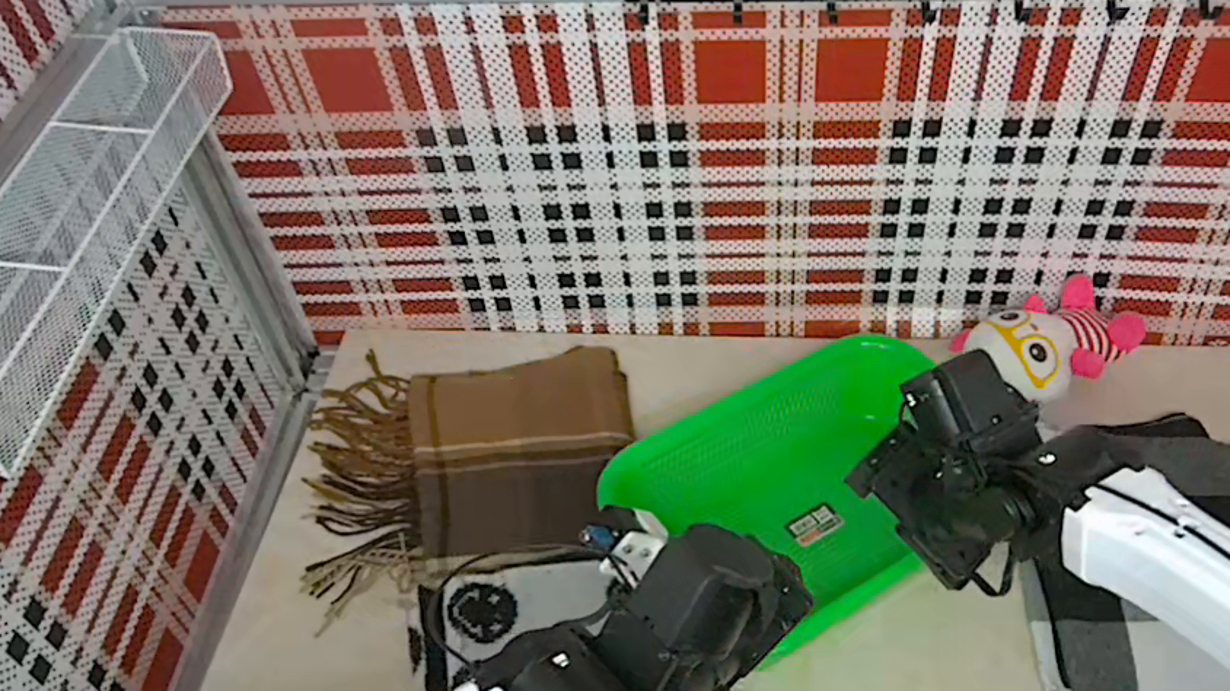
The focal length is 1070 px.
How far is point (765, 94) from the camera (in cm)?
103.8
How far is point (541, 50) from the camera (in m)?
0.989
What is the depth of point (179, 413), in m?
1.050
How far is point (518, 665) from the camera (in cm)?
55.4
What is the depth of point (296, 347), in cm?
124.2
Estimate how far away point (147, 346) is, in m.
0.996
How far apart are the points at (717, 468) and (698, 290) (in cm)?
28.4
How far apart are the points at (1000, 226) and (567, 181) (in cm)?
47.0
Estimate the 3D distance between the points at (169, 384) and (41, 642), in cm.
28.4
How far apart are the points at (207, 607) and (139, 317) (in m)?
0.296
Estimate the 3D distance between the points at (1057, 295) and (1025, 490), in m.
0.680
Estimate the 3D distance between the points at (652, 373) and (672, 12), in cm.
41.0
